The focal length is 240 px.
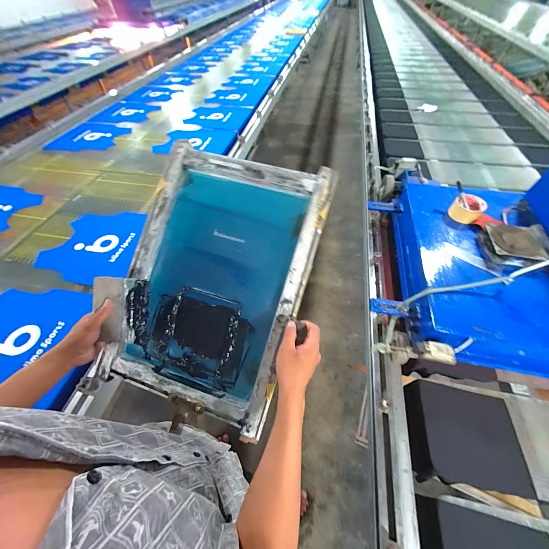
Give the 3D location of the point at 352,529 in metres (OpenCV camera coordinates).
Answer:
(0.332, 1.086, 1.018)

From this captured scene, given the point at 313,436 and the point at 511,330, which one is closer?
the point at 511,330

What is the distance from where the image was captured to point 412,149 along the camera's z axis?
1358 millimetres

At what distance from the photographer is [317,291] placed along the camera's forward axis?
1.780 meters

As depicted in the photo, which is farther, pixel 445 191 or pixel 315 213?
pixel 445 191

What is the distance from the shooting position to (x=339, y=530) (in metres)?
1.022

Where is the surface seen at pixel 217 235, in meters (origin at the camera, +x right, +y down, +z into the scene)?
(-0.136, -0.094, 0.571)

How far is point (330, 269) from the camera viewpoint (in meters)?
1.875

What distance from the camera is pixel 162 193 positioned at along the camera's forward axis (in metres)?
0.588

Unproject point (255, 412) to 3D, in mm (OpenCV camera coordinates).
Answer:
(-38, 281, 489)

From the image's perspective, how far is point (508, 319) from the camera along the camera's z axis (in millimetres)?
551

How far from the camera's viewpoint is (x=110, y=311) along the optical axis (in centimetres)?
49.5

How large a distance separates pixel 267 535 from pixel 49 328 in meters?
0.853

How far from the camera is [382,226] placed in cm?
95.0

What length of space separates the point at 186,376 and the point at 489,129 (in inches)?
81.85

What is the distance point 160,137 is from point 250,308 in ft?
5.855

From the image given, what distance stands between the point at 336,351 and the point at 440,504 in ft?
3.281

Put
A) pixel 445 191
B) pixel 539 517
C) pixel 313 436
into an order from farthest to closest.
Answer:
pixel 313 436, pixel 445 191, pixel 539 517

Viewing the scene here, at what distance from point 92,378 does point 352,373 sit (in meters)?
1.239

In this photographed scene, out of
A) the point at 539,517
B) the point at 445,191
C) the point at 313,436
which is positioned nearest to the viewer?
the point at 539,517

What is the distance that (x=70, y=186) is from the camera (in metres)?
1.339

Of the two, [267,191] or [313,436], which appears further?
[313,436]

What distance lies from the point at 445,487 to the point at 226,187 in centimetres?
84.5
